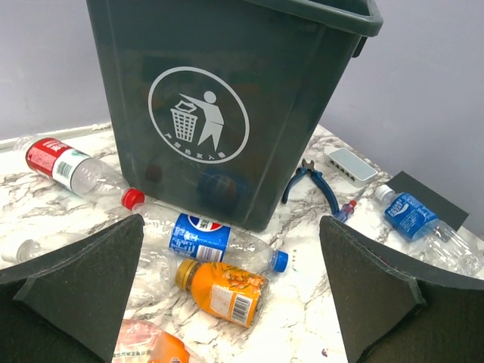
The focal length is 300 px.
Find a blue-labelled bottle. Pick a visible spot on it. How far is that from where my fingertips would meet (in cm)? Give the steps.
Where the fingertips would meet: at (231, 222), depth ≈ 14.9 cm
Blue-labelled bottle: at (199, 238), depth ≈ 40.7 cm
Ahead = object depth − fingertip depth = 40.7 − 14.9 = 25.8 cm
Right of the fingertips ≈ -5.5 cm
Down from the fingertips ≈ 5.4 cm
Total distance = √(ahead² + right² + down²) = √(25.8² + (-5.5)² + 5.4²) = 26.9 cm
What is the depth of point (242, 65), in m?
0.300
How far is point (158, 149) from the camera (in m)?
0.417
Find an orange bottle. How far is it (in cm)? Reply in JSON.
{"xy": [225, 291], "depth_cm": 35.1}
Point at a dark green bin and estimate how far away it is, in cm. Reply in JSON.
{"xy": [221, 86], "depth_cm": 32.3}
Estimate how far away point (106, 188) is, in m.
0.461
